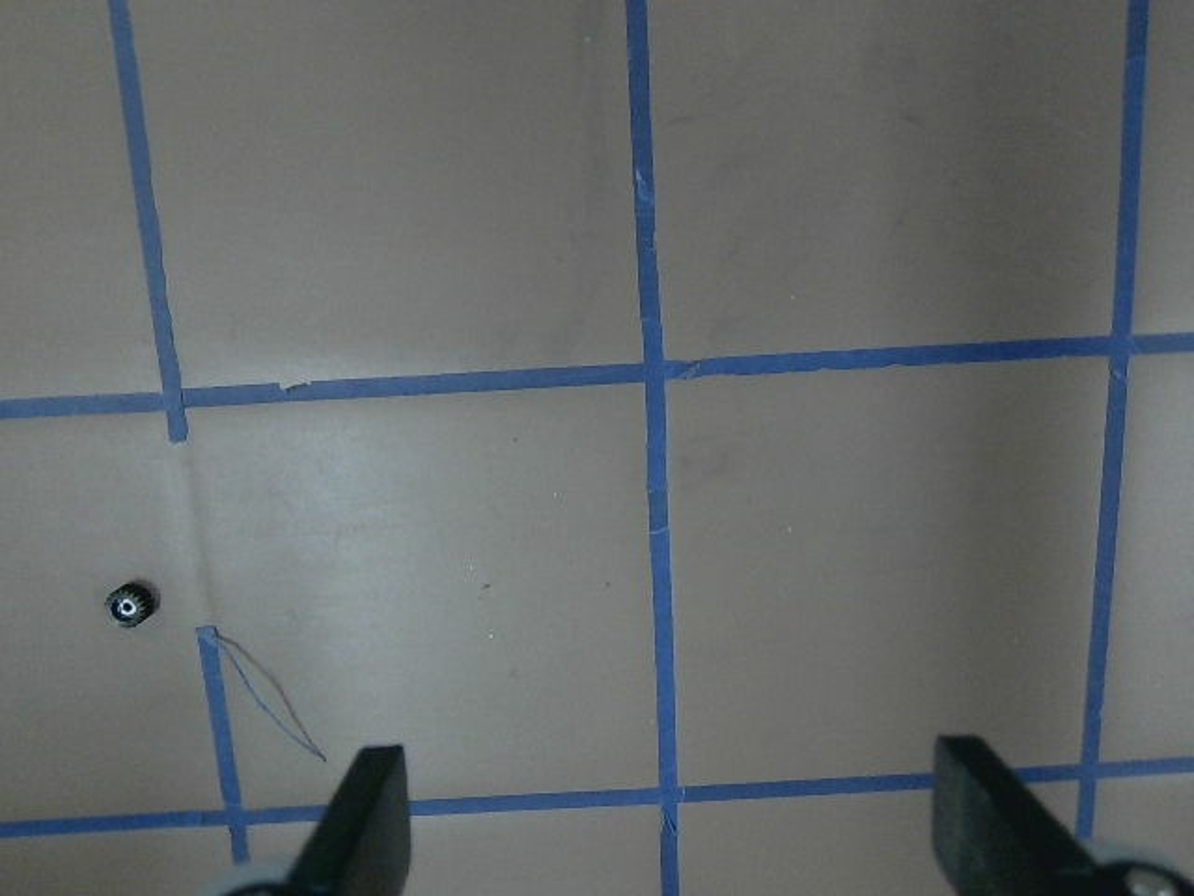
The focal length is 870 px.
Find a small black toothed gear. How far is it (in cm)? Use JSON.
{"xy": [131, 605], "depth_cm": 45.9}
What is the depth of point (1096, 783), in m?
0.494
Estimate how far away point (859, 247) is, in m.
0.431
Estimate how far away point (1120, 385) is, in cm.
44.7
